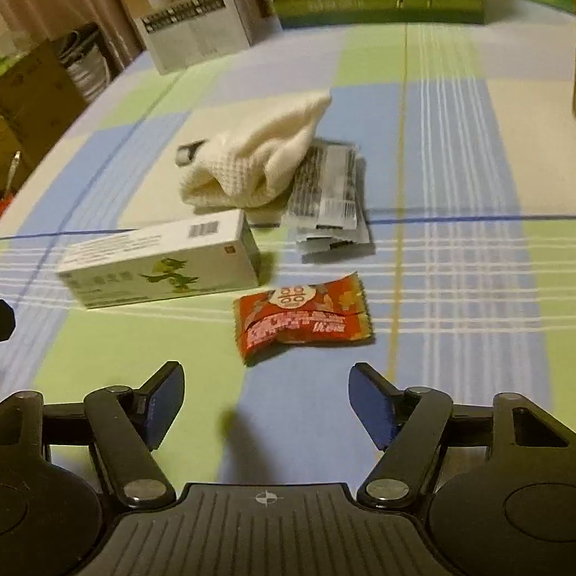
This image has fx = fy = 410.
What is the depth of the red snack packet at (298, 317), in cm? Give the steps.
Physical size ≈ 6.8 cm
Opposite edges: (236, 330), (365, 305)
Size in pixels = √((365 − 236)² + (330 − 305)²) = 131 px
Distance = focal length × physical size ÷ size in pixels = 410 × 6.8 ÷ 131 = 21.3 cm
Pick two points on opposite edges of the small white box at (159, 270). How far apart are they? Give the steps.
Physical size ≈ 4.5 cm
Opposite edges: (151, 226), (165, 298)
Size in pixels = √((165 − 151)² + (298 − 226)²) = 73 px
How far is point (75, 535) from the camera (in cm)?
4.4
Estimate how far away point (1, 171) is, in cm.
100.2
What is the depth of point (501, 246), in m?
0.205
